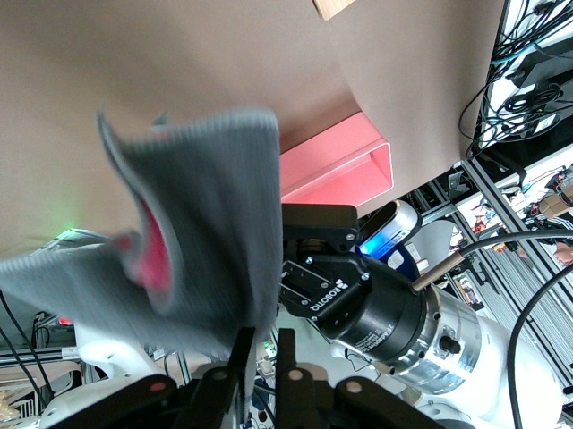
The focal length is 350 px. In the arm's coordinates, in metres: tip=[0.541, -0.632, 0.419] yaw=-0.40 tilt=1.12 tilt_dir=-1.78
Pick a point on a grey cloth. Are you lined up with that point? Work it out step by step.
Grey cloth: at (206, 176)
Going straight down, the gripper lands at: (248, 298)
Offset right in the picture ≈ 0.003 m
Offset up in the picture ≈ 0.040 m
Picture right, in the arm's axes = (cos(yaw), sin(yaw)) = (cos(-0.40), sin(-0.40)) = (0.921, -0.389)
Picture up, in the arm's axes = (-sin(yaw), cos(yaw)) = (0.389, 0.921)
Move = offset right * picture right + offset up * picture up = 0.003 * (0.921, -0.389) + 0.040 * (0.389, 0.921) = (0.018, 0.036) m
Goal = tip + move = (0.541, -0.632) + (0.018, 0.036) = (0.559, -0.596) m
Length of the move = sqrt(0.018^2 + 0.036^2) = 0.040 m
Lined up (within 0.02 m)? 0.040 >= 0.02, so no
